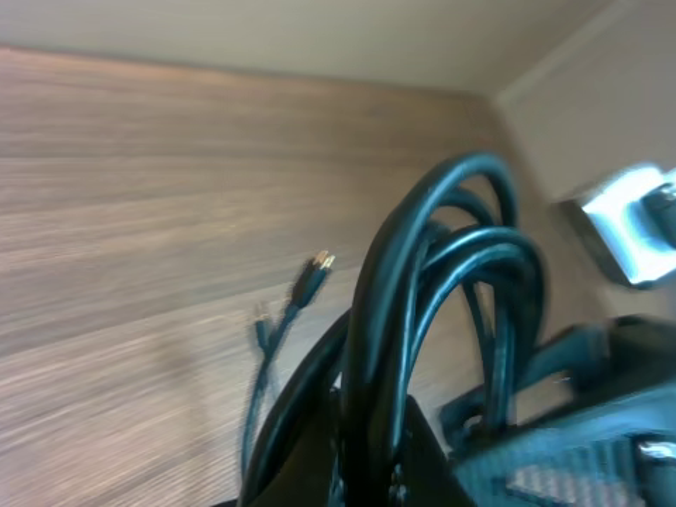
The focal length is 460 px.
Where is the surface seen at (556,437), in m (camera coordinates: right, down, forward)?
(0.065, 0.055, 0.131)

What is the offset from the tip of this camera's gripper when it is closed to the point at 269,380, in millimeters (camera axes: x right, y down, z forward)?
(-59, 65, 264)

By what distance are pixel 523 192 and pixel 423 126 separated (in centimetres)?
22.2

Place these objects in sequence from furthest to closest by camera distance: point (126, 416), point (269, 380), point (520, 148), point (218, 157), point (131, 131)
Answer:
point (520, 148), point (218, 157), point (131, 131), point (269, 380), point (126, 416)

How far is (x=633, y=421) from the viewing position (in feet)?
0.403

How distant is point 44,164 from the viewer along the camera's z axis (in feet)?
1.108

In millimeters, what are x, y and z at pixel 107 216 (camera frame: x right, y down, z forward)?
(-168, -27, 346)

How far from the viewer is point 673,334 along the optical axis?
0.503 ft

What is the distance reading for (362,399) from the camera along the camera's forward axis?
0.256ft

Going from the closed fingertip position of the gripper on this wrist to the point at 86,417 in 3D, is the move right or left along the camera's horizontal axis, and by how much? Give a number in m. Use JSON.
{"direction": "left", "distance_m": 0.158}

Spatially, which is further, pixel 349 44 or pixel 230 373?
pixel 349 44

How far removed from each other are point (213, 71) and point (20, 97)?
0.173 m

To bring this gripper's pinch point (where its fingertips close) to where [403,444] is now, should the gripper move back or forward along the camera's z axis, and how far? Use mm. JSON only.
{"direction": "back", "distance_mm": 25}

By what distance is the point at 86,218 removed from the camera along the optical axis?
1.108 ft

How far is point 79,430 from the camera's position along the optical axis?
11.11 inches

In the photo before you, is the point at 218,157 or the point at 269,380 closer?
the point at 269,380

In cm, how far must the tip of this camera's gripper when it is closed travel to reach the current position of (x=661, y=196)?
12.3

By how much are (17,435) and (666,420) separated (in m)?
0.312

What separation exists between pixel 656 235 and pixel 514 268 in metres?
0.067

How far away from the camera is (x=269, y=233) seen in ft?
1.378

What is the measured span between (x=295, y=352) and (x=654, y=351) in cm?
28.3

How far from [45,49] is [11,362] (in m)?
0.247

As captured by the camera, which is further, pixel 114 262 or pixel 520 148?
pixel 520 148

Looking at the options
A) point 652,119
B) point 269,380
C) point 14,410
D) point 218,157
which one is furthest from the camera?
point 652,119

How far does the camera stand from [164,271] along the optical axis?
35.2cm

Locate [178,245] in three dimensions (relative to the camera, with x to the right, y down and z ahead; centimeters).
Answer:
(-12.4, -0.6, 36.7)

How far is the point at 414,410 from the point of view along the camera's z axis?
0.083 metres
